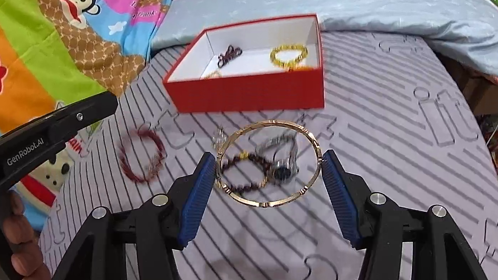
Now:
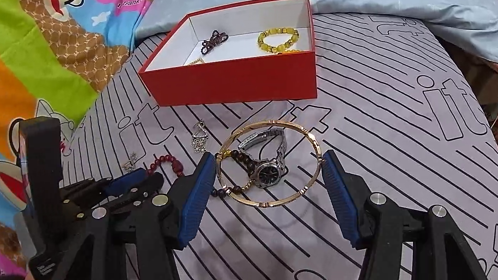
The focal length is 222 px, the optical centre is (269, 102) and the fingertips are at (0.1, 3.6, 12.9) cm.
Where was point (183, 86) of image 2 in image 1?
[202, 95]
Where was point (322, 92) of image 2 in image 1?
[328, 103]
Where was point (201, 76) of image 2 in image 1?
[218, 87]
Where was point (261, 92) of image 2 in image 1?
[274, 102]
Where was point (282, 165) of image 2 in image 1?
[293, 166]
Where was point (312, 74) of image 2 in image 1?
[320, 86]
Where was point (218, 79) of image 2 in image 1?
[234, 90]
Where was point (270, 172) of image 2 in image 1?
[283, 172]
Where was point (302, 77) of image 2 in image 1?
[310, 89]
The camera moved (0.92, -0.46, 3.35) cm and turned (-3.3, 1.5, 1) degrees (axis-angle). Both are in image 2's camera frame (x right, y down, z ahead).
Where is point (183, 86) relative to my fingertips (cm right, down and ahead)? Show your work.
Match in image 1: (202, 95)
Lens distortion: too large to triangulate
Depth by eye ≈ 26.6 cm
Right of the camera ≈ -10.9 cm
Down from the camera ≈ -2.0 cm
From the fingertips = (right, down, depth) - fingertips = (-10.9, -2.0, 26.6) - (0.1, 3.6, 12.9) = (-11.0, -5.6, 13.7) cm
Would the fingertips close on that exact spot? no
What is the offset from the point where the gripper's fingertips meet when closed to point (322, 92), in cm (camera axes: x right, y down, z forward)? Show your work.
Match in image 1: (328, 103)
Lens distortion: small
Corrected for the turn = (328, 103) rotated by (3.3, -1.5, -1) degrees = (322, 89)
Parallax in y = 89 - 92 = -3 px, too small to triangulate
Depth by eye ≈ 26.4 cm
Right of the camera = (x - centre x) × depth / focal length = (322 - 269) × 26.4 / 222 = 6.3 cm
Down from the camera = (y - centre y) × depth / focal length = (92 - 102) × 26.4 / 222 = -1.2 cm
From the fingertips = (right, down, depth) - fingertips = (6.3, -1.2, 26.4) - (0.1, 3.6, 12.9) = (6.2, -4.8, 13.5) cm
Would the fingertips close on that exact spot? no
